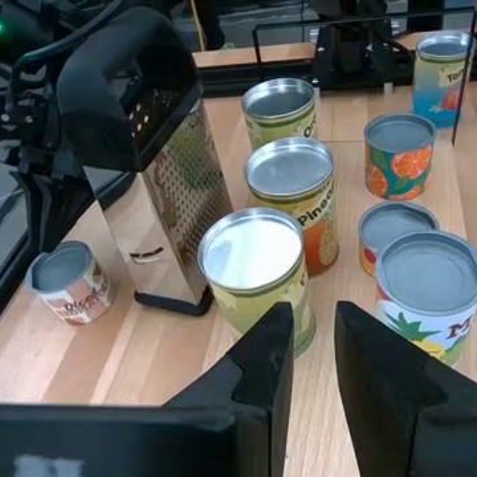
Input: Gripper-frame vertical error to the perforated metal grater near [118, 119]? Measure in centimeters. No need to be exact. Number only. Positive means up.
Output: 4
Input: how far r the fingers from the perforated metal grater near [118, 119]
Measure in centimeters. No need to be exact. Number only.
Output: 22
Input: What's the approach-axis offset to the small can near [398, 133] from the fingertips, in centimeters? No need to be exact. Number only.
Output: 31
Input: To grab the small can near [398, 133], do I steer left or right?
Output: right
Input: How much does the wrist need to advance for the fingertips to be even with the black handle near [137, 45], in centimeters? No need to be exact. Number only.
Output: 22
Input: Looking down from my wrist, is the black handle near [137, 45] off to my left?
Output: Yes.
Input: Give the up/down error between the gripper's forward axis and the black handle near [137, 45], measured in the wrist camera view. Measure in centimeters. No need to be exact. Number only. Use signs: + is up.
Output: 8
